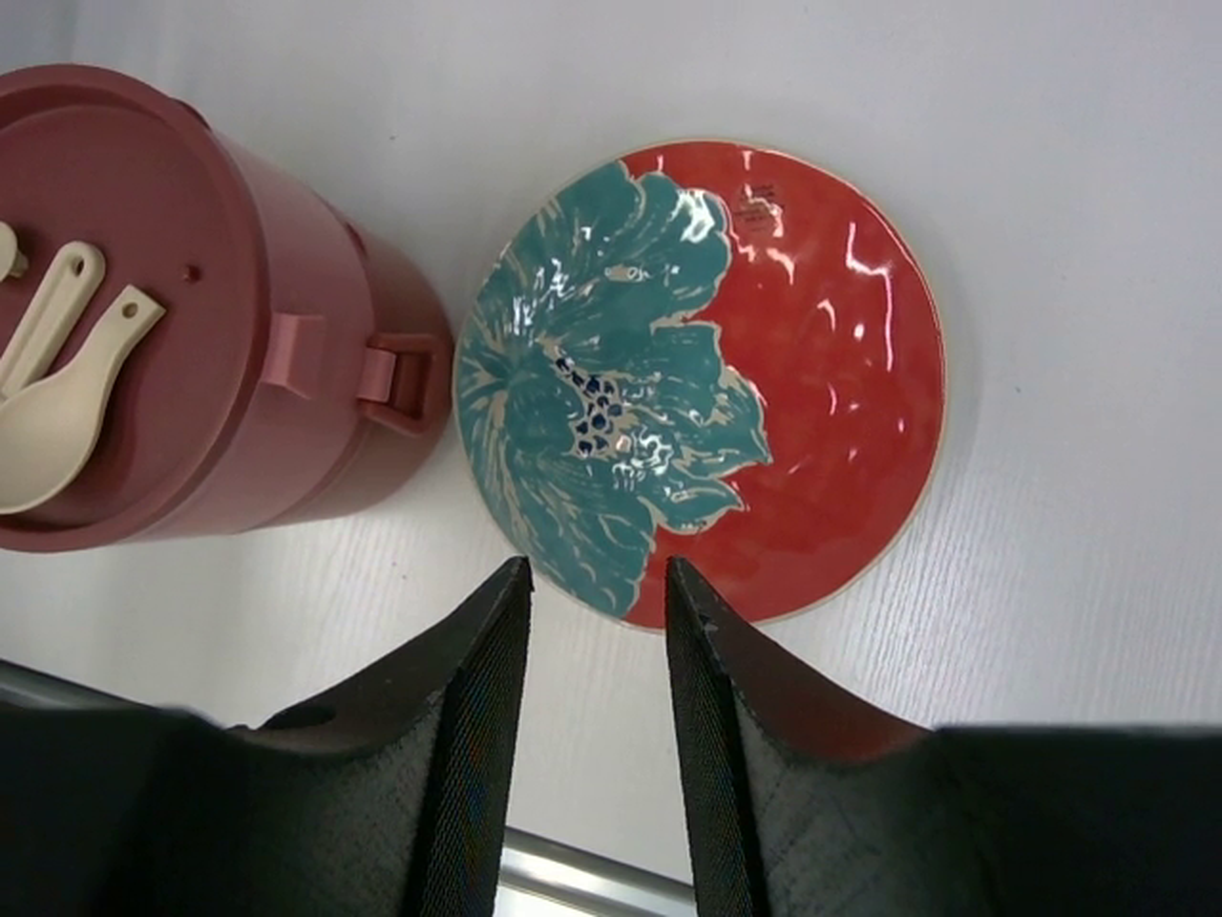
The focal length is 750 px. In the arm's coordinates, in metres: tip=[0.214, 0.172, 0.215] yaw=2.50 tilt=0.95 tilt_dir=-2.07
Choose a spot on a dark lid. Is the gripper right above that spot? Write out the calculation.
Dark lid: pixel (111, 167)
Going straight down, the gripper lands at: (678, 535)
Offset right in the image ≈ -0.159 m
Offset up in the image ≈ 0.112 m
Image right, in the arm's axes = (cos(yaw), sin(yaw)) = (cos(2.50), sin(2.50)) = (-0.801, 0.598)
Image up, in the arm's axes = (-sin(yaw), cos(yaw)) = (-0.598, -0.801)
Move = offset right × image right + offset up × image up = -0.159 × (-0.801, 0.598) + 0.112 × (-0.598, -0.801) = (0.060, -0.185) m
New position = tip + move = (0.214, 0.172) + (0.060, -0.185) = (0.274, -0.013) m
Length of the move = √(0.060² + (-0.185)²) = 0.194 m
Lined up (within 0.02 m)? 0.194 ≥ 0.02, so no
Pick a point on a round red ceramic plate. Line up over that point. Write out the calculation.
Round red ceramic plate: pixel (697, 373)
Going straight down, the gripper lands at: (678, 535)
Offset right in the image ≈ 0.008 m
Offset up in the image ≈ 0.072 m
Image right, in the arm's axes = (cos(yaw), sin(yaw)) = (cos(2.50), sin(2.50)) = (-0.801, 0.598)
Image up, in the arm's axes = (-sin(yaw), cos(yaw)) = (-0.598, -0.801)
Move = offset right × image right + offset up × image up = 0.008 × (-0.801, 0.598) + 0.072 × (-0.598, -0.801) = (-0.049, -0.053) m
New position = tip + move = (0.214, 0.172) + (-0.049, -0.053) = (0.165, 0.119) m
Length of the move = √((-0.049)² + (-0.053)²) = 0.072 m
Lined up to begin with (within 0.02 m)? 0.072 ≥ 0.02, so no
